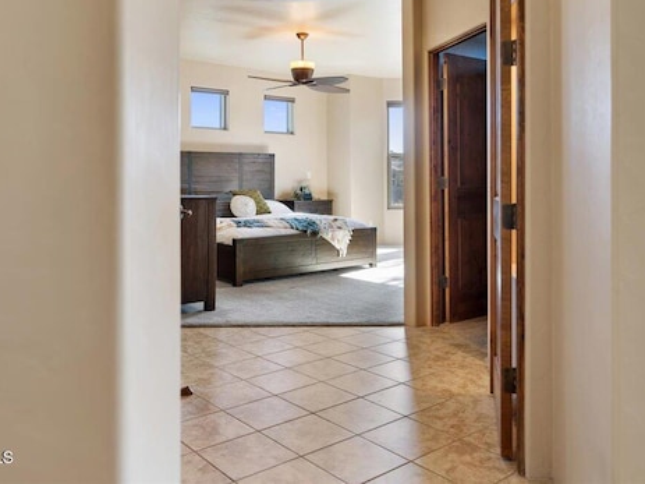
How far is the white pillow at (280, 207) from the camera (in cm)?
805.5
